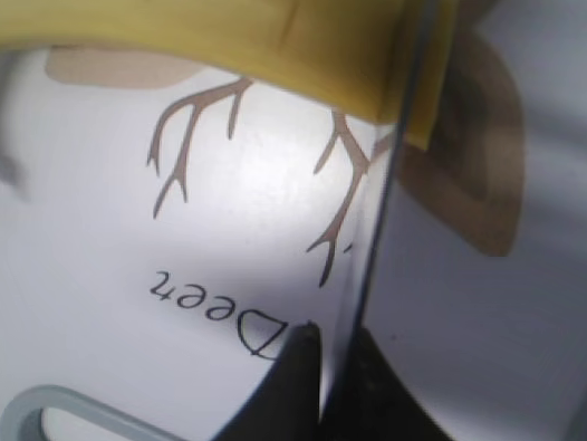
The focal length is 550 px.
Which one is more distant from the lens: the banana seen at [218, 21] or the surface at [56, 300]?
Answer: surface at [56, 300]
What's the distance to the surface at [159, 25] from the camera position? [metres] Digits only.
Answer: 0.124
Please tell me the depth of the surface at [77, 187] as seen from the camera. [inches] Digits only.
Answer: 6.7
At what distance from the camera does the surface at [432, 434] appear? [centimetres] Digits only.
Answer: 7.6
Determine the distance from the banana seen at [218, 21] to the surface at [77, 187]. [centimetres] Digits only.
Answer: 7.6
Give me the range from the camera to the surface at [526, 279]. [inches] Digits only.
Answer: 5.9
